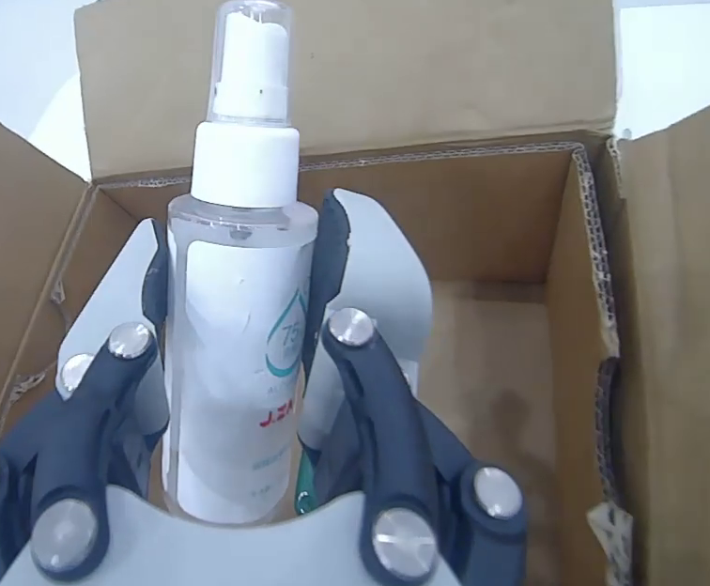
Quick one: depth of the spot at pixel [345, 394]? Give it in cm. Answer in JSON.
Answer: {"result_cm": 8.5}
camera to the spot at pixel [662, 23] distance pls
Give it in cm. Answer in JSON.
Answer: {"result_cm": 39.8}
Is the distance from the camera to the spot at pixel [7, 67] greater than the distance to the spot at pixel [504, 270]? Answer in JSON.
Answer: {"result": true}
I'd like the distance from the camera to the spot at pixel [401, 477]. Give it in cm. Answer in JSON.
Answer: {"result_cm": 7.2}
